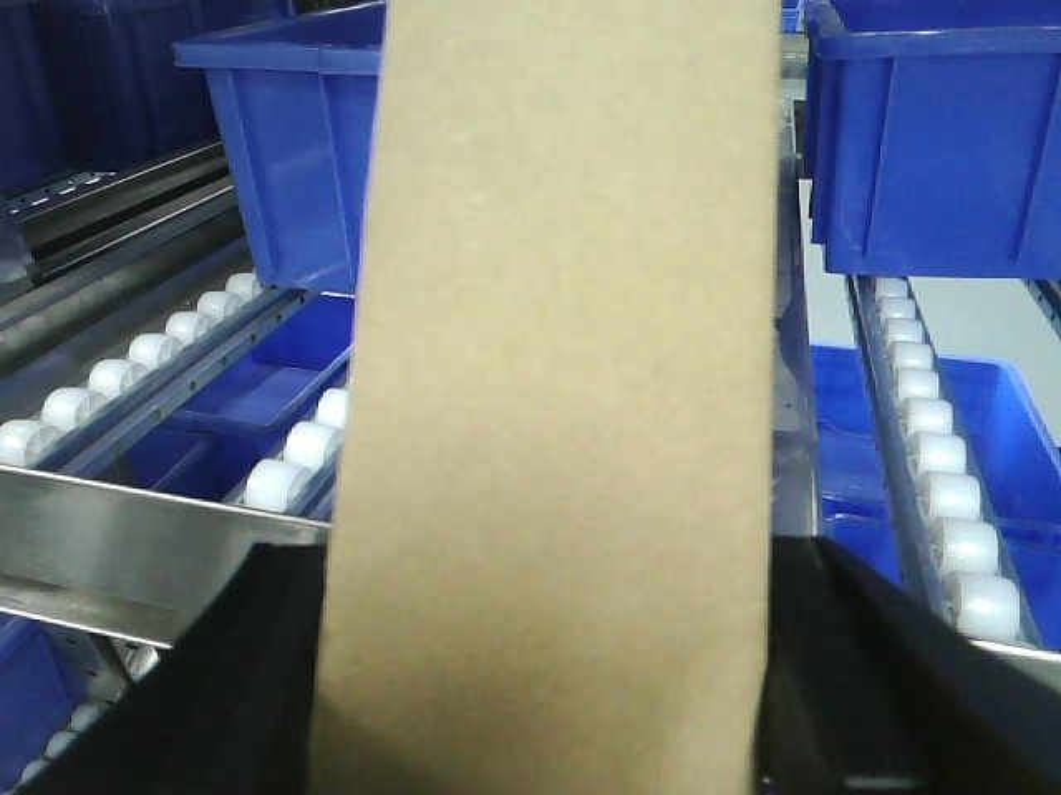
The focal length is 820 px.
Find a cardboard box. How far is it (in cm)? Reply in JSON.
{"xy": [556, 365], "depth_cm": 8.7}
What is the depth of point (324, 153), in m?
0.542
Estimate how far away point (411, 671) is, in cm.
8.7
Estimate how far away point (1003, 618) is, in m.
0.322
